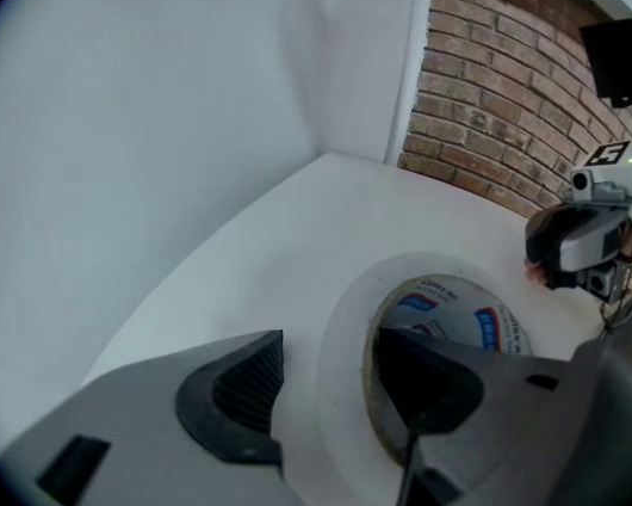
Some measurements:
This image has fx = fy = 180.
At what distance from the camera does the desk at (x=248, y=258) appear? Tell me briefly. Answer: 6.9 inches or so.
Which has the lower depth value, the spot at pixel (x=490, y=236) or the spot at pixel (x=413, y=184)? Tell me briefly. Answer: The spot at pixel (x=490, y=236), I think.
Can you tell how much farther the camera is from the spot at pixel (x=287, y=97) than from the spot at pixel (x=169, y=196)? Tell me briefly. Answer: The spot at pixel (x=287, y=97) sits 2.9 inches further back.
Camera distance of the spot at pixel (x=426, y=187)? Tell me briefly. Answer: Somewhere near 11.7 inches.
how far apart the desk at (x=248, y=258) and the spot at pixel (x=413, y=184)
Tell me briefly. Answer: They're about 12.4 inches apart.
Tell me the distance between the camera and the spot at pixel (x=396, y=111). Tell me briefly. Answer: It's 10.7 inches away.
